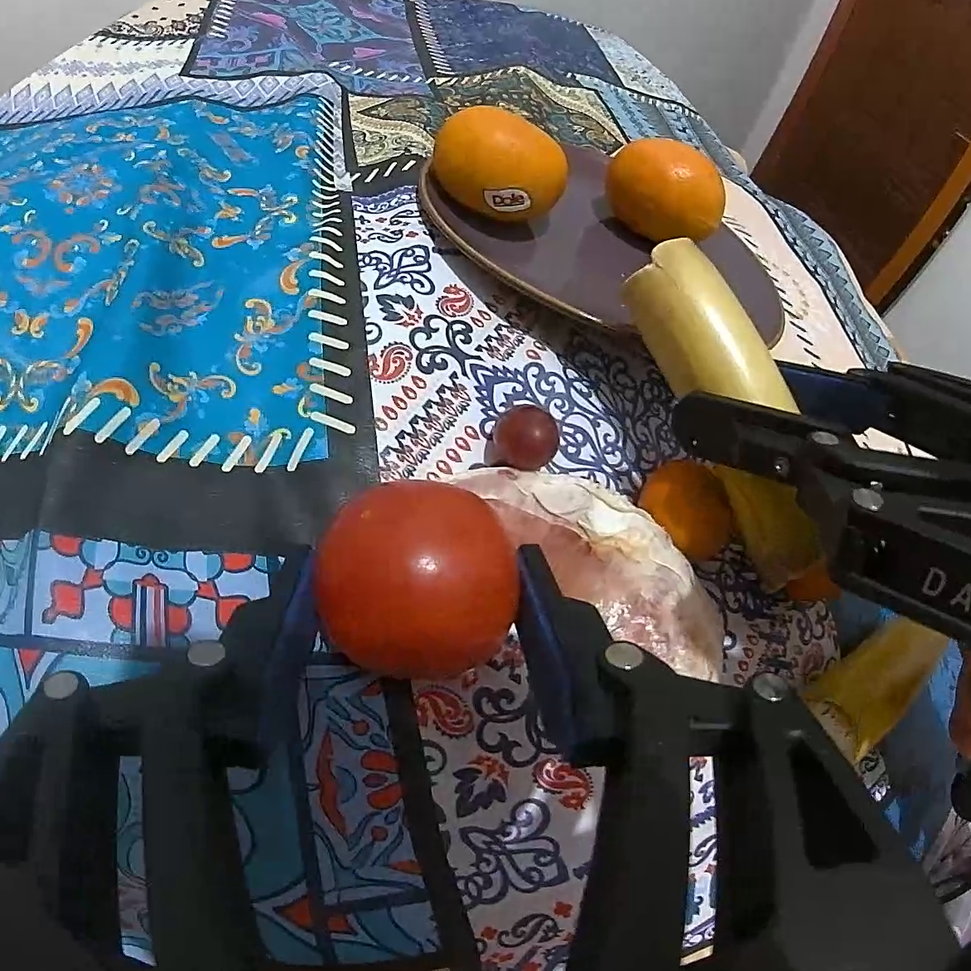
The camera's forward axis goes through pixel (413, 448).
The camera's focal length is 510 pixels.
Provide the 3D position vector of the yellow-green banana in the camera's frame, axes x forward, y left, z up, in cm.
(13.0, -8.5, 3.0)
